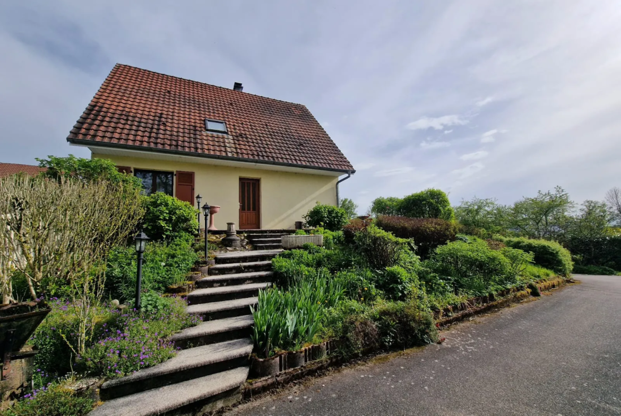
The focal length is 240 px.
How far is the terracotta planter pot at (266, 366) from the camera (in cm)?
269.9
